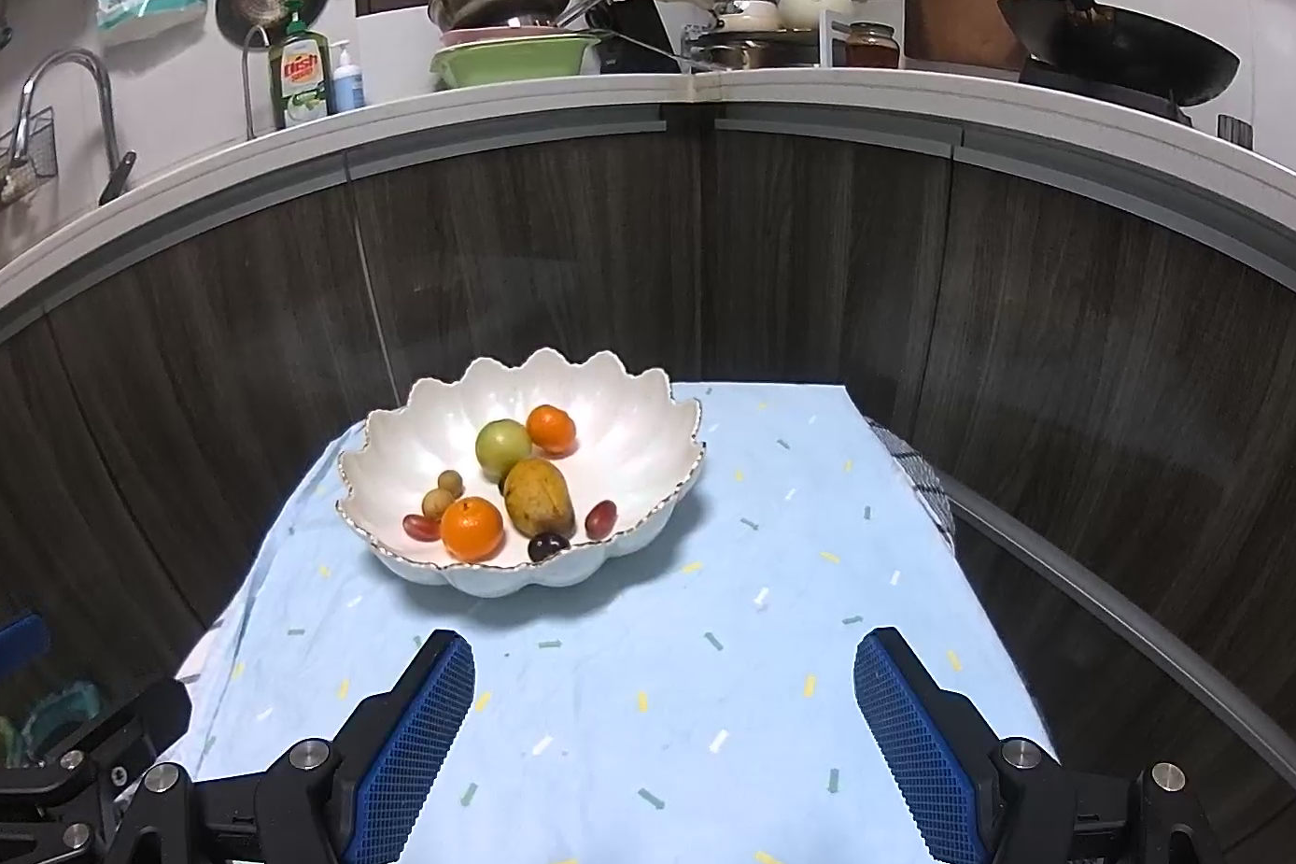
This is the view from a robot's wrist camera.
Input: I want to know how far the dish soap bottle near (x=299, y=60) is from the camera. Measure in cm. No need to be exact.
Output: Roughly 62 centimeters
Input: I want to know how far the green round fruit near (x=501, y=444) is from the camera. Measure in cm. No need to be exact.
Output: Roughly 45 centimeters
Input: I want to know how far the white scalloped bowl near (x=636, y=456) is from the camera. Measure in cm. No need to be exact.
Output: Roughly 48 centimeters
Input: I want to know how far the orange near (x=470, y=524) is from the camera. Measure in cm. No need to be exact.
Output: Roughly 38 centimeters
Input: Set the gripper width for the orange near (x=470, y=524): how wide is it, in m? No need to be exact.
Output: Roughly 0.04 meters
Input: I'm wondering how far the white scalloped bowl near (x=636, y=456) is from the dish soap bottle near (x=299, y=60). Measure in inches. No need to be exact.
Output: Roughly 36 inches
